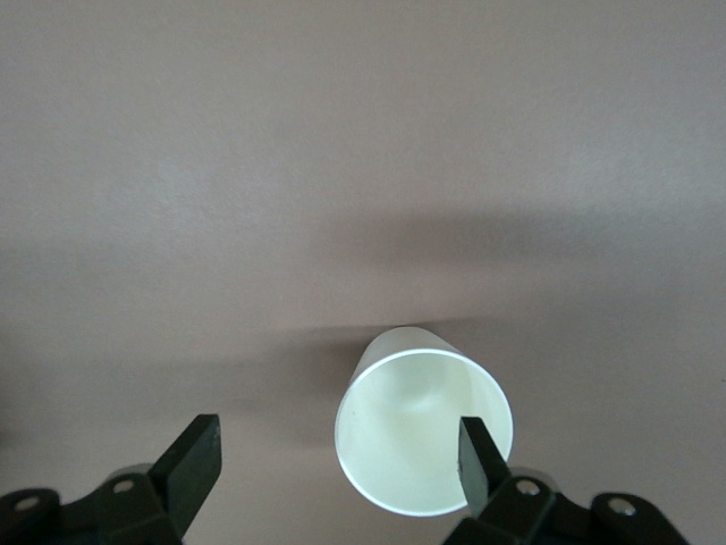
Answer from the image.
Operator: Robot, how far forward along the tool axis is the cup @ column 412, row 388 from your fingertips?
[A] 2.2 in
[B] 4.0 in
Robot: [B]
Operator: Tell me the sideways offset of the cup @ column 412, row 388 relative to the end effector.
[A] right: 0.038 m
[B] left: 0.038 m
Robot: [A]
